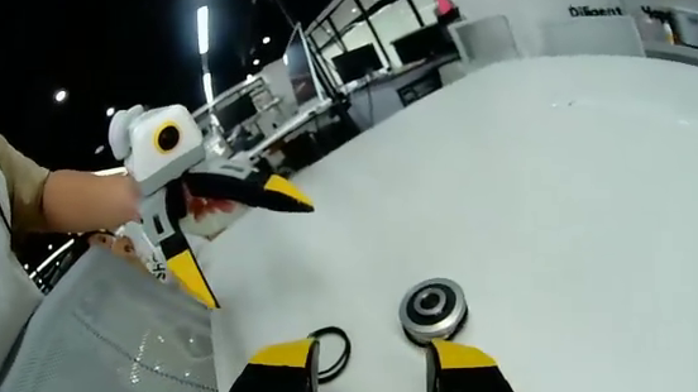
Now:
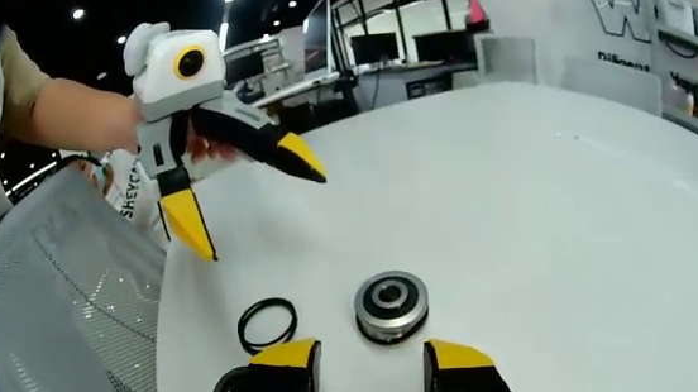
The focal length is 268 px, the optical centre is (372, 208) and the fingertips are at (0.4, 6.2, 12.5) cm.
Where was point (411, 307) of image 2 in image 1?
[451, 310]
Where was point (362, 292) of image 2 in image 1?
[404, 305]
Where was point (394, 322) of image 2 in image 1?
[439, 326]
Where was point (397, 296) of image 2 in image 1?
[437, 302]
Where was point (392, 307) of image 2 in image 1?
[434, 313]
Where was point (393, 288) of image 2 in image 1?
[433, 296]
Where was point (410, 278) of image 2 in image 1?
[445, 283]
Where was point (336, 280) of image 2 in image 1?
[375, 298]
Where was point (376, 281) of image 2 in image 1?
[415, 292]
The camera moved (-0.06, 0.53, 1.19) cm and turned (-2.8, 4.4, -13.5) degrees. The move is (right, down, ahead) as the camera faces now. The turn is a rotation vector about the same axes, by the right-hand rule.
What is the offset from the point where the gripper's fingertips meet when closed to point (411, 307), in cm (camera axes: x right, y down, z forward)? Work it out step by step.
Same point in image 1: (451, 310)
Lens distortion: small
Without the rotation = (451, 310) rotated by (2.8, -4.4, 13.5) degrees = (405, 307)
Disparity in x = 405 - 411 = -6 px, too small to triangulate
Estimated depth ≈ 13.5 cm
Right of the camera ≈ 2.1 cm
Down from the camera ≈ 5.3 cm
From the fingertips = (right, down, depth) - fingertips = (2.1, 5.3, 13.5) - (0.4, 6.2, 12.5) = (1.7, -0.9, 1.0) cm
Between the fingers? maybe
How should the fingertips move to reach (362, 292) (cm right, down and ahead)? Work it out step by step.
Same point in image 1: (404, 305)
Lens distortion: small
Without the rotation = (404, 305) rotated by (2.8, -4.4, 13.5) degrees = (362, 293)
Disparity in y = 293 - 292 = 1 px, too small to triangulate
Estimated depth ≈ 15.0 cm
Right of the camera ≈ -0.6 cm
Down from the camera ≈ 4.9 cm
From the fingertips = (right, down, depth) - fingertips = (-0.6, 4.9, 15.0) - (0.4, 6.2, 12.5) = (-1.0, -1.3, 2.5) cm
Between the fingers? no
